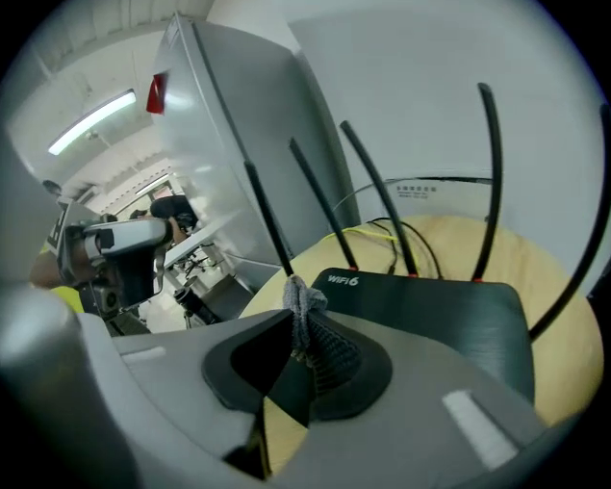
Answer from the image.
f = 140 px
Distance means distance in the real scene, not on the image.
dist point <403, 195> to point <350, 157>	18.8 cm
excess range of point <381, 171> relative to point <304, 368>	23.5 cm
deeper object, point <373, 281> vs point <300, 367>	Point <373, 281>
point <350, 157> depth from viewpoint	37.8 cm
